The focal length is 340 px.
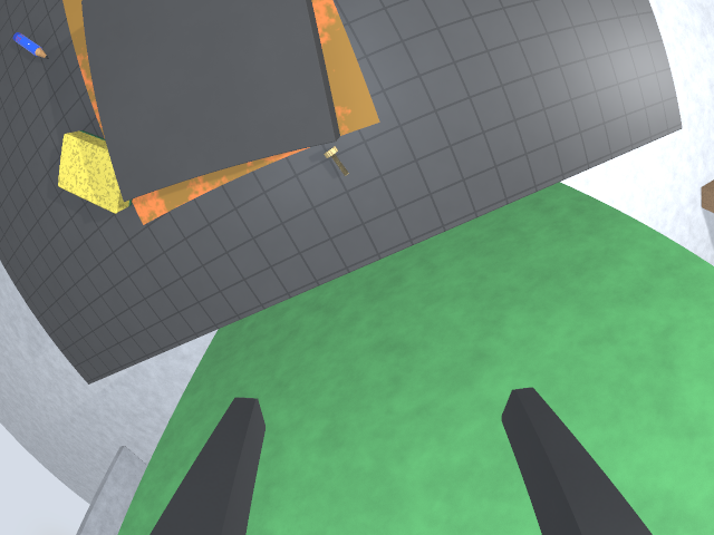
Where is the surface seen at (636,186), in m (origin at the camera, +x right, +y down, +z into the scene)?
(1.090, -0.316, 1.009)

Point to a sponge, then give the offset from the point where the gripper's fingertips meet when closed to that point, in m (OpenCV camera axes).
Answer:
(89, 171), offset (-0.329, -0.157, 0.223)

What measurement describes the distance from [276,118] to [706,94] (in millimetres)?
1788

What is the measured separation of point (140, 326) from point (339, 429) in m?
0.35

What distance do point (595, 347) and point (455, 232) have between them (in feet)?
1.78

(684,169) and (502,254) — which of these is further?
(684,169)

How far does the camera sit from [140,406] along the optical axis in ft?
5.10

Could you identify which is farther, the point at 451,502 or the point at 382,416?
the point at 382,416

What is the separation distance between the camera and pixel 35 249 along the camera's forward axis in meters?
0.40

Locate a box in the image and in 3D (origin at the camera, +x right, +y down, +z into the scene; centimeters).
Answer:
(204, 85), at (-13.2, -15.9, 25.1)

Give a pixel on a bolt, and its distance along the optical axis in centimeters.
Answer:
(336,159), 34.4 centimeters

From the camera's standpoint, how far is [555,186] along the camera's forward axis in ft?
2.74

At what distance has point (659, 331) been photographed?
33.5 cm

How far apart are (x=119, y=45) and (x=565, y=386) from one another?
0.63 m

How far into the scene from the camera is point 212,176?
35.9 cm

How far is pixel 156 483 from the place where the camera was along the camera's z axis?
51.9cm

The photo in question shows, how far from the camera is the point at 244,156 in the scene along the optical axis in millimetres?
280

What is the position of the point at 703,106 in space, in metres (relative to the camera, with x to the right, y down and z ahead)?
(1.497, -0.697, 0.822)

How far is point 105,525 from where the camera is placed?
4.210ft

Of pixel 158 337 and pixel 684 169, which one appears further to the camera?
pixel 684 169

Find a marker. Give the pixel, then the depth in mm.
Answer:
[35, 50], 253 mm
